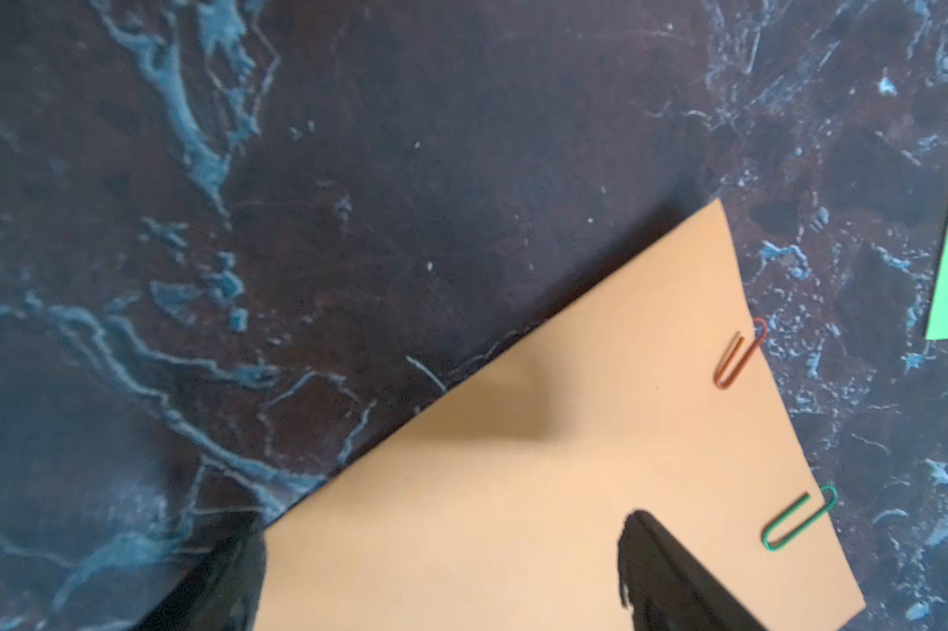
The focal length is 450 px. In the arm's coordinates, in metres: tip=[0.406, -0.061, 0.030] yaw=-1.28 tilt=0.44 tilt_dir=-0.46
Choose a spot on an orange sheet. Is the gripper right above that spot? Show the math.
Orange sheet: at (443, 568)
Where the gripper would land: (430, 495)
Gap right in the image ≈ 0.003 m
Gap up in the image ≈ -0.020 m
Image right, in the arm's axes = (cos(yaw), sin(yaw)) = (cos(-1.28), sin(-1.28)) = (0.287, -0.958)
Image up, in the arm's axes = (-sin(yaw), cos(yaw)) = (0.958, 0.287)
Move = gap right × image right + gap up × image up = 0.003 × (0.287, -0.958) + (-0.020) × (0.958, 0.287) = (-0.018, -0.009) m
Goal = tip + move = (0.406, -0.061) + (-0.018, -0.009) = (0.388, -0.070) m
Length of the move = √((-0.018)² + (-0.009)²) = 0.02012 m
Lined up (within 0.02 m)? 0.02012 ≥ 0.02, so no
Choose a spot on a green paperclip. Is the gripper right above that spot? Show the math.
Green paperclip: at (825, 488)
Where the gripper would land: (430, 495)
Gap right in the image ≈ 0.136 m
Gap up in the image ≈ -0.024 m
Image right, in the arm's axes = (cos(yaw), sin(yaw)) = (cos(-1.28), sin(-1.28)) = (0.287, -0.958)
Image up, in the arm's axes = (-sin(yaw), cos(yaw)) = (0.958, 0.287)
Move = gap right × image right + gap up × image up = 0.136 × (0.287, -0.958) + (-0.024) × (0.958, 0.287) = (0.016, -0.137) m
Goal = tip + move = (0.406, -0.061) + (0.016, -0.137) = (0.422, -0.198) m
Length of the move = √(0.016² + (-0.137)²) = 0.138 m
Lined up (within 0.02 m)? 0.138 ≥ 0.02, so no
